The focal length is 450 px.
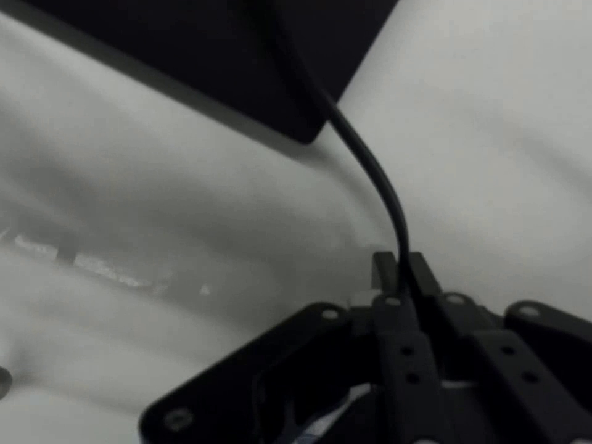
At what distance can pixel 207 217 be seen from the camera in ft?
0.582

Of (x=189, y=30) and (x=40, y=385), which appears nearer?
(x=189, y=30)

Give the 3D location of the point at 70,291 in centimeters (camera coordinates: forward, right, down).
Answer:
(20.1, -9.7, 3.0)

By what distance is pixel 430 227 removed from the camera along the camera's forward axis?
0.179 meters

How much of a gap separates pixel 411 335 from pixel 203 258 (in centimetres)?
10.9

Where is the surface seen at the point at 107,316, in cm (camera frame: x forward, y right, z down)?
(20.9, -8.5, 4.2)

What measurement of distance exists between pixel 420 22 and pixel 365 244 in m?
0.085

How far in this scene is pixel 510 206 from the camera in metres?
0.173

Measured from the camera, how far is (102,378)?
0.233m

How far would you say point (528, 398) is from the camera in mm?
79

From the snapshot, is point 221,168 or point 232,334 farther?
point 232,334

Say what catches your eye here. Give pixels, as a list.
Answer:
- thin black cable (367,161)

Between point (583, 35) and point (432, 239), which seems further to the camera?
point (432, 239)

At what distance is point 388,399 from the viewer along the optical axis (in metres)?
0.082

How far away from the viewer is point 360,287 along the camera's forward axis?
197 mm

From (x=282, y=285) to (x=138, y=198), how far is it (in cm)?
6.8

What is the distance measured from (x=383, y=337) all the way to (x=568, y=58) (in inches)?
4.36

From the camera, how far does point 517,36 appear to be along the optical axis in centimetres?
13.8
